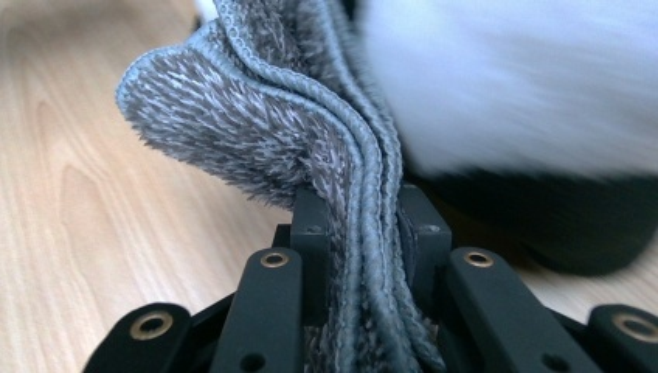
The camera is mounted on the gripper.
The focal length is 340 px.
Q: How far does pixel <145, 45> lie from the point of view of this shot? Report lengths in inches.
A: 8.6
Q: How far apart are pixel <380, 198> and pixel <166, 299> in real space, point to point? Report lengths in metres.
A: 0.116
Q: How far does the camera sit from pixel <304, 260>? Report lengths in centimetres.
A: 7.7
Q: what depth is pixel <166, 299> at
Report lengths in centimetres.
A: 14.8
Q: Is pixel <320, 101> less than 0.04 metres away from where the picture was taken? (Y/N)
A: N.
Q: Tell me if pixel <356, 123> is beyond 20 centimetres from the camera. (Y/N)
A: N.
